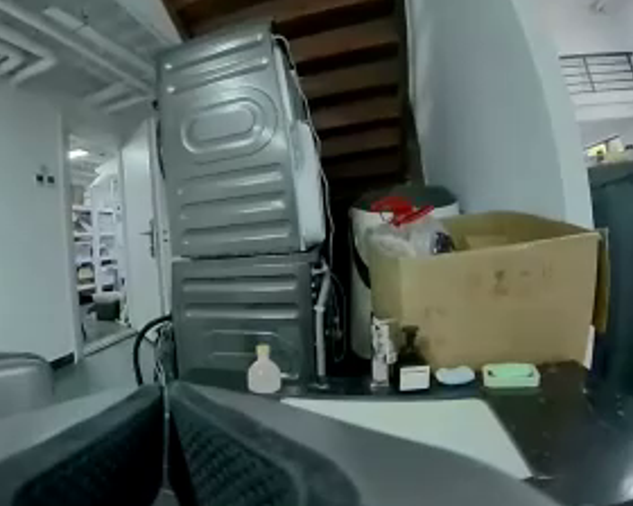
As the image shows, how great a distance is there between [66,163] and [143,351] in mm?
1624

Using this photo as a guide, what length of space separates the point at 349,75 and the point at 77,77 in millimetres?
2230

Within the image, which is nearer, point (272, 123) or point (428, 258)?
point (428, 258)

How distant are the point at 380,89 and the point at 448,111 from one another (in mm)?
494

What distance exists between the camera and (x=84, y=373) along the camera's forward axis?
200.9 cm

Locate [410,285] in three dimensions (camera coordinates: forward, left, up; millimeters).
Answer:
(838, -215, -74)

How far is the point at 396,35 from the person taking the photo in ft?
5.992

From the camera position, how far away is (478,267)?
819 millimetres

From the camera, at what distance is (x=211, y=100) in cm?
108.9

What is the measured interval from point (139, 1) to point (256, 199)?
146.2 centimetres

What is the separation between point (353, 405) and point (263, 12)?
6.218 feet

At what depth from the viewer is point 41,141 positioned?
1.840 meters

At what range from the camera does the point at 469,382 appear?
2.591 ft

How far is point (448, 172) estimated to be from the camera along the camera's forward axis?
7.000 feet

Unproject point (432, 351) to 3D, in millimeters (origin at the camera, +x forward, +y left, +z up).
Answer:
(848, -278, -226)

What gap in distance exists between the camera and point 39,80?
5.830 feet

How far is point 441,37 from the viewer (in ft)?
5.376

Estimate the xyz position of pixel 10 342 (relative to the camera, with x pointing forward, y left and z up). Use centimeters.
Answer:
(156.7, 186.8, -65.6)

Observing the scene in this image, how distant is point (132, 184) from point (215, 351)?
221.9 cm

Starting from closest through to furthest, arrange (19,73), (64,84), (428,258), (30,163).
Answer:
(428,258) < (19,73) < (30,163) < (64,84)

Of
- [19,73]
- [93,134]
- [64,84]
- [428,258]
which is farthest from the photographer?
[93,134]

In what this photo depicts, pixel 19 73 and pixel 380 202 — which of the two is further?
pixel 19 73
